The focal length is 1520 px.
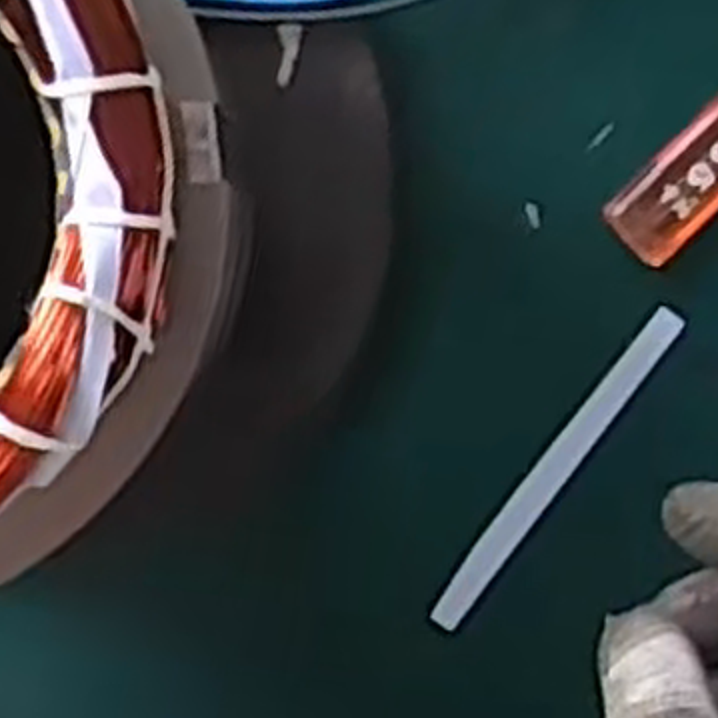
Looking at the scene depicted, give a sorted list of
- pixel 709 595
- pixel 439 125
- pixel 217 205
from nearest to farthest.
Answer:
pixel 217 205, pixel 709 595, pixel 439 125

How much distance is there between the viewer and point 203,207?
10.91 inches

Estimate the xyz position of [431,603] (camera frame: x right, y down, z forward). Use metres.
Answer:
(0.020, 0.069, 0.429)

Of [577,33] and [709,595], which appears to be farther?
[577,33]

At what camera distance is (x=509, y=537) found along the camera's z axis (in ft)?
1.410

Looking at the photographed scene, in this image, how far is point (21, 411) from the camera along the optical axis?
245 millimetres

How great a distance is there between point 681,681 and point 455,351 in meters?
0.153

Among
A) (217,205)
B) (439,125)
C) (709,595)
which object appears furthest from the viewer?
(439,125)

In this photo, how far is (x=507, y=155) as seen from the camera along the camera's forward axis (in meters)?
0.418

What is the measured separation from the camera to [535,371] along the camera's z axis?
42.7 cm

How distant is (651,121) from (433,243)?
7.1 cm

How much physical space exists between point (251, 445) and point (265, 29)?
11.2 centimetres

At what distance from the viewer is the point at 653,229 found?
0.416m

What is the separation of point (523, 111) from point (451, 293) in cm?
5.4

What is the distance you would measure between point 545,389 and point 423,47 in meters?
0.100

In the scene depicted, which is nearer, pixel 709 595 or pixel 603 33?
pixel 709 595

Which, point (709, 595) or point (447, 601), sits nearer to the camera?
point (709, 595)

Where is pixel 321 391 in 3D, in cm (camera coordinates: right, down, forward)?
(-1.0, 0.9, 41.5)

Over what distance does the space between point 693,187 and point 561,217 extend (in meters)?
0.037

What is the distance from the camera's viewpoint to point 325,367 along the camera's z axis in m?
0.415

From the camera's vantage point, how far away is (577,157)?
0.421 m

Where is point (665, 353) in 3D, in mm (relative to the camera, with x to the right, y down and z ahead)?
(86, -2, 425)

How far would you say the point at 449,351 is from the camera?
1.392 ft
